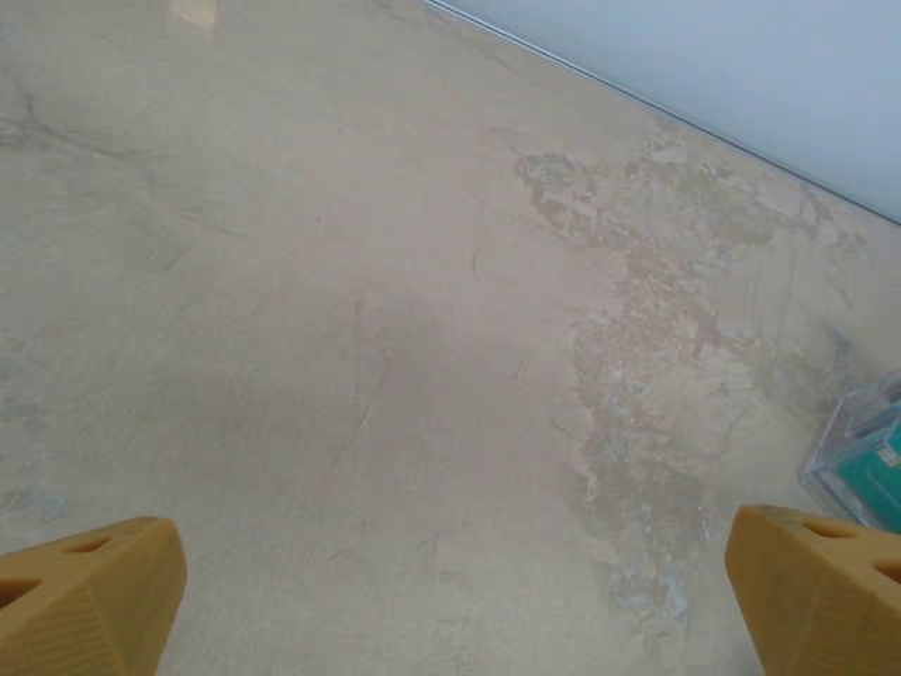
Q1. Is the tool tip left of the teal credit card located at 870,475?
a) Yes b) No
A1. a

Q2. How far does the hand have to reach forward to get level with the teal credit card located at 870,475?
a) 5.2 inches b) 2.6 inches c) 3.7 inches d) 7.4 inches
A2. d

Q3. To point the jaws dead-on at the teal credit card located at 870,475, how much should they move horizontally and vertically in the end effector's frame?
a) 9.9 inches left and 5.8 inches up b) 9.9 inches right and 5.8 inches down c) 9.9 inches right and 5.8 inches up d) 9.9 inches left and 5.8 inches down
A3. b

